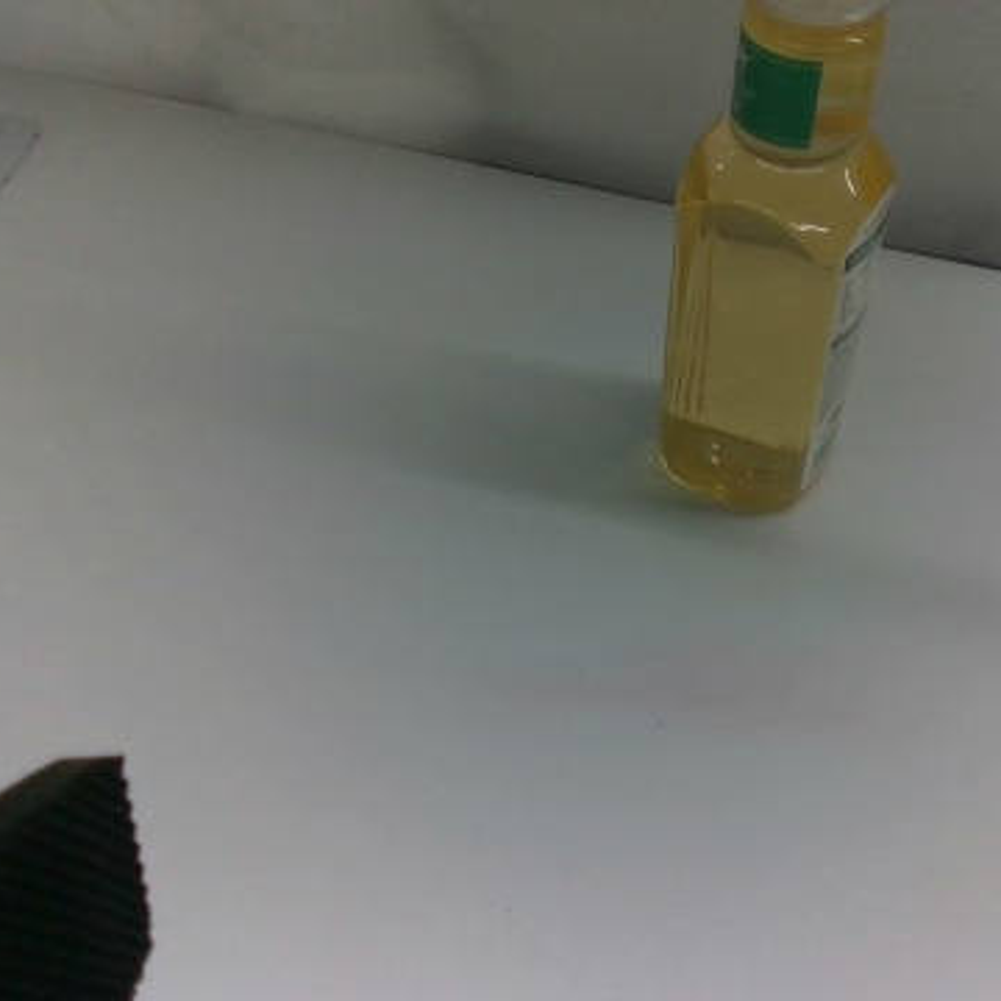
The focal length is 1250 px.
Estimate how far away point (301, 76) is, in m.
0.613
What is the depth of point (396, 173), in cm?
60.8
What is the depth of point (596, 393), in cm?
50.6
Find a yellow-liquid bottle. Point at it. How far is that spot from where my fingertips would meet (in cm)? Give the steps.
Where the fingertips would meet: at (683, 847), depth ≈ 11.9 cm
Yellow-liquid bottle: at (785, 184), depth ≈ 36.2 cm
Forward = object depth − fingertip depth = 36.2 − 11.9 = 24.3 cm
Right of the fingertips ≈ 4.4 cm
Down from the fingertips ≈ -12.5 cm
Distance = √(forward² + right² + down²) = √(24.3² + 4.4² + (-12.5)²) = 27.7 cm
